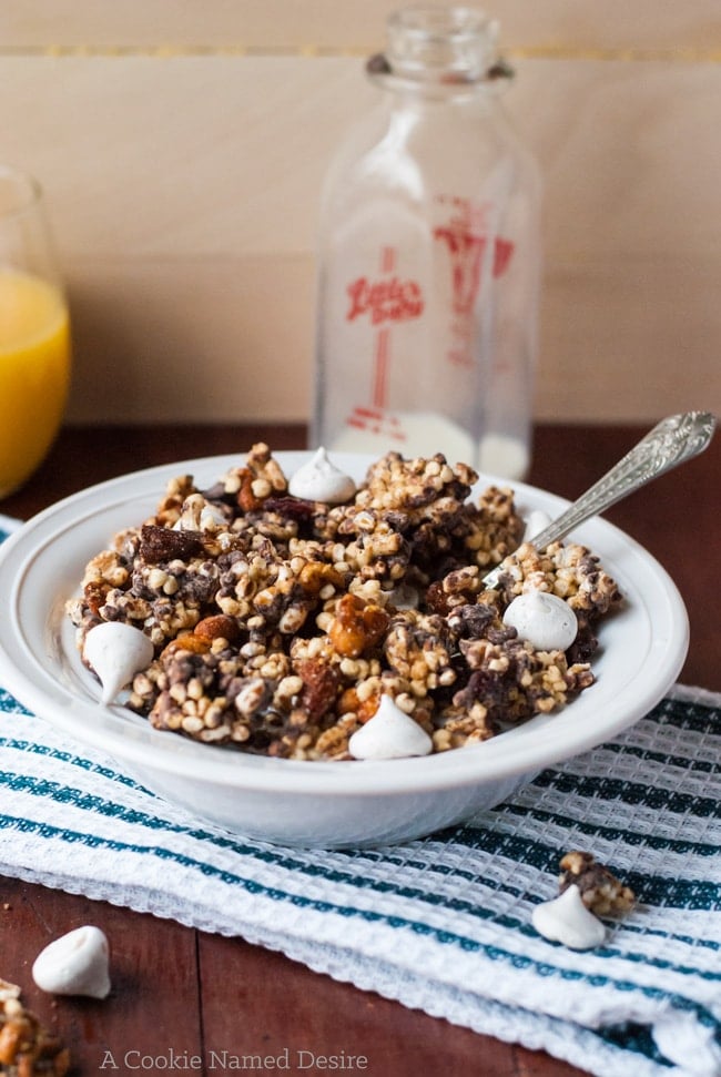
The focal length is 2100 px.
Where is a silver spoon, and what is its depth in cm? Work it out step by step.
Pixel: (630, 474)
Opposite edges: (484, 582), (710, 414)
Apparent span = √((710 - 484)² + (582 - 414)²) = 282 px
True span ≈ 8.0 cm
Depth = focal length × true span / apparent span = 2100 × 8.0 / 282 = 59.6 cm
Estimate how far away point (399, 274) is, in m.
0.75
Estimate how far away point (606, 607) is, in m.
0.56
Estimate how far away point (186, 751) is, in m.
0.50
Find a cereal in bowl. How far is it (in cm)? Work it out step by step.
Pixel: (338, 607)
Opposite edges: (68, 607), (613, 607)
Apparent span = 613 - 68 = 545 px
True span ≈ 14.1 cm
Depth = focal length × true span / apparent span = 2100 × 14.1 / 545 = 54.3 cm
